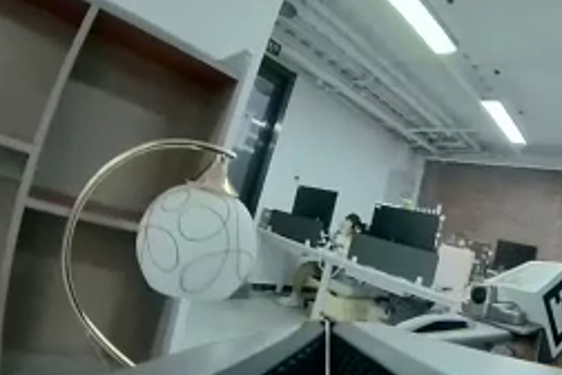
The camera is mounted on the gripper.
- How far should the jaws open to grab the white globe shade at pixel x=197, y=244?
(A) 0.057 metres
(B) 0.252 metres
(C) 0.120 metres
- C
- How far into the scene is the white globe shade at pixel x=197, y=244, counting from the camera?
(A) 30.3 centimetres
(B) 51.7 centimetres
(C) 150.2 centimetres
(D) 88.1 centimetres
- A
